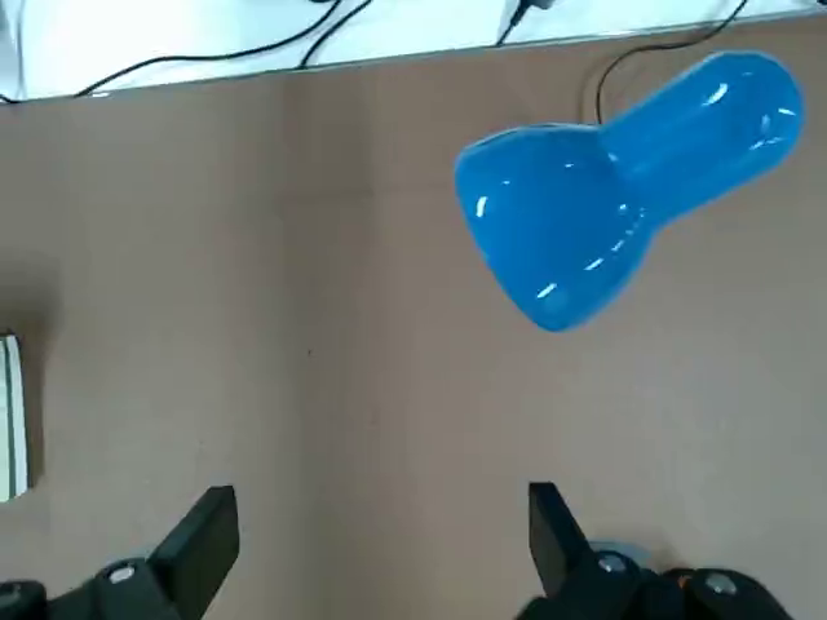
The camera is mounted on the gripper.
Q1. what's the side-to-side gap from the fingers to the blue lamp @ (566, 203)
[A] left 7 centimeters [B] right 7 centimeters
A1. B

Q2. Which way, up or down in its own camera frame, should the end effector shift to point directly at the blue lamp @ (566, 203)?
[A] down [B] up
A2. B

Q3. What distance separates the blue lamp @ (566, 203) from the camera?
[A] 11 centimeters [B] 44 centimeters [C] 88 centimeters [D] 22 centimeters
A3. D

